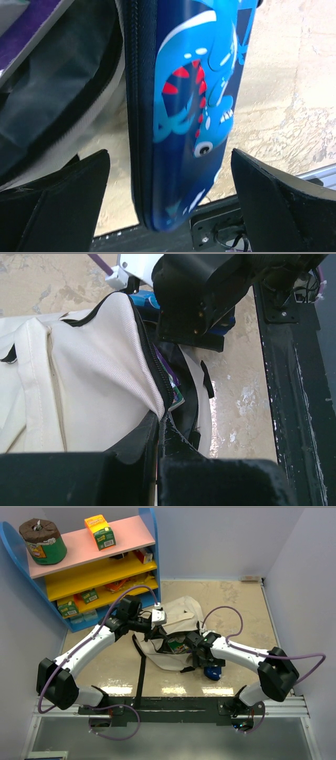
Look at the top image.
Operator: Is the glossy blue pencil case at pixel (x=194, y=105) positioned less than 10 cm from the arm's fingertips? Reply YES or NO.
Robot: YES
